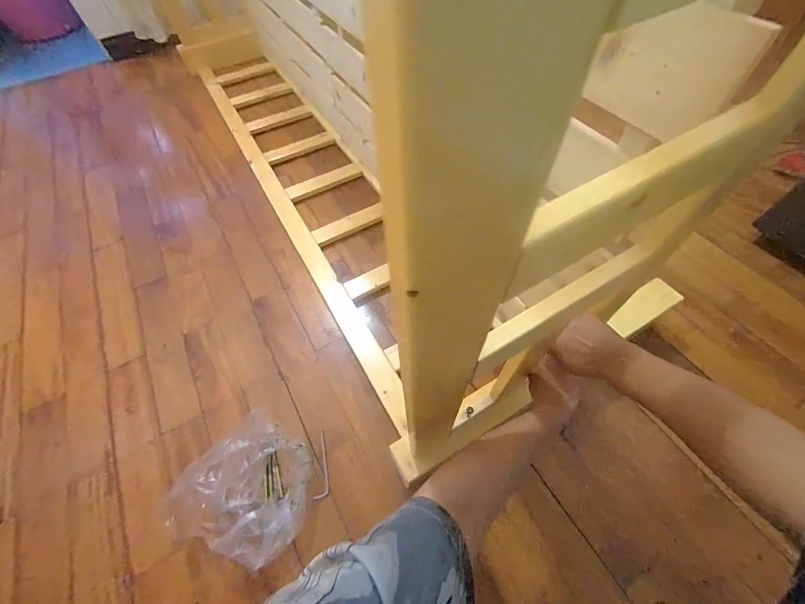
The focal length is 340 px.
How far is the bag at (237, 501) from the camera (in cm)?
60.6
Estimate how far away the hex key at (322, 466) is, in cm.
68.0
